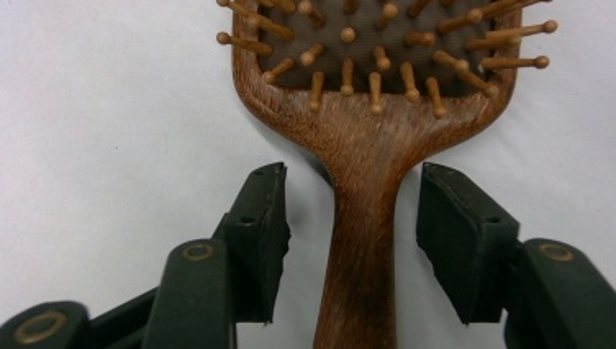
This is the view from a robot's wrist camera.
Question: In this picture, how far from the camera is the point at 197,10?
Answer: 11.8 centimeters

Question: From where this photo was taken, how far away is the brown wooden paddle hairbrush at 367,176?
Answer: 9.9 centimeters

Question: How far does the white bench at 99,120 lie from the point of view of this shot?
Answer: 12.0 centimeters

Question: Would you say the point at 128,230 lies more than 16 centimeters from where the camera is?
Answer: no

